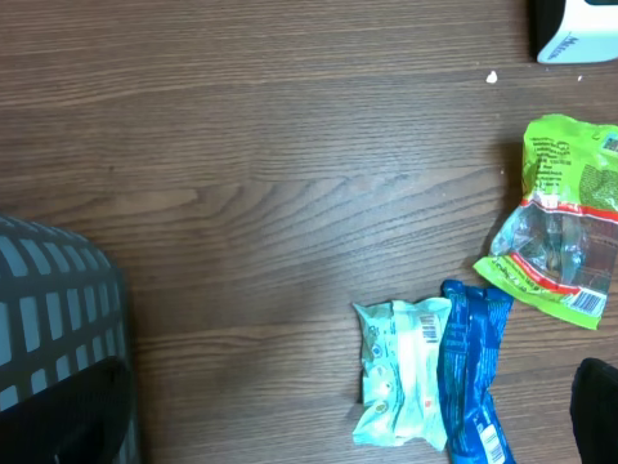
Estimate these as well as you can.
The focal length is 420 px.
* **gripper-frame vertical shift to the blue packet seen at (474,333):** Down by 16 cm.
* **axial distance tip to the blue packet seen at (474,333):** 21 cm.
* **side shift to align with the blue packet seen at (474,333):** Right by 11 cm.
